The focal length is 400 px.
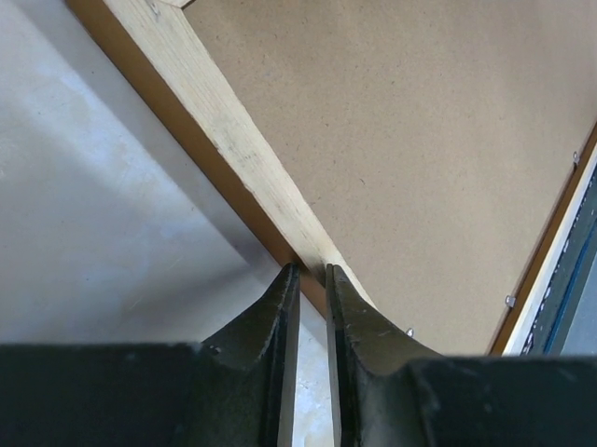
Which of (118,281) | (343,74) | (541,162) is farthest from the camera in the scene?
(541,162)

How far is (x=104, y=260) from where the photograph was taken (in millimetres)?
116

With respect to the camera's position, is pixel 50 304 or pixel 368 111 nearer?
pixel 50 304

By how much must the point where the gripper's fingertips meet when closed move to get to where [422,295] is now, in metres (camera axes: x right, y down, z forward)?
(0.065, 0.022, 0.078)

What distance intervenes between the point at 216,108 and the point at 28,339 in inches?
3.08

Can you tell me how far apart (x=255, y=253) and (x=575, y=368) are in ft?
0.414

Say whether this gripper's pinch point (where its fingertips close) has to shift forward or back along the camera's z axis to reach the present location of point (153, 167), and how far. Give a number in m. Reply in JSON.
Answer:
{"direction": "back", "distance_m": 0.028}

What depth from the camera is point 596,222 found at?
50.6cm

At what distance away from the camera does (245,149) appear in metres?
0.118

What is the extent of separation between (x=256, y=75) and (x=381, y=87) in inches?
2.63

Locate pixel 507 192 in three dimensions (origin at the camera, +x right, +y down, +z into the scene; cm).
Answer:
(15.1, -2.3, 28.4)

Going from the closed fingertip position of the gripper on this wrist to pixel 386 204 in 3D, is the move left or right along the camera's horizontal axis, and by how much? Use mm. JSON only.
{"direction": "right", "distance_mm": 37}

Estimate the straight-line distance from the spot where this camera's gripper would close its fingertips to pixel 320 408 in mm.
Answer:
82

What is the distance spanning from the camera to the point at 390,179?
192 millimetres

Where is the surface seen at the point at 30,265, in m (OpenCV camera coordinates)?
(-0.068, 0.011, 0.104)

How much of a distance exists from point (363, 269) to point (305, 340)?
0.137 ft

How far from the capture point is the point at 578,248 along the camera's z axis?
479mm

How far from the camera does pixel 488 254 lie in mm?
278

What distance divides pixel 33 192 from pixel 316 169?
0.094m

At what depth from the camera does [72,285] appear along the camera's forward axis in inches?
4.38

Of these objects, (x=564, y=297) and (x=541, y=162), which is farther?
(x=564, y=297)

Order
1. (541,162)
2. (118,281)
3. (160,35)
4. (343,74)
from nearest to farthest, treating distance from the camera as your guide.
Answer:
(160,35), (118,281), (343,74), (541,162)

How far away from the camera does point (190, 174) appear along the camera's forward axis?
12.9cm

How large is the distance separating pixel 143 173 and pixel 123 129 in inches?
0.52

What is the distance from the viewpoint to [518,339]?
33.5 cm

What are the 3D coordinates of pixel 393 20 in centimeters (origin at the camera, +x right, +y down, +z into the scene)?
(4.2, -8.9, 17.5)

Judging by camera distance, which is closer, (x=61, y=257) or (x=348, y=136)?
(x=61, y=257)
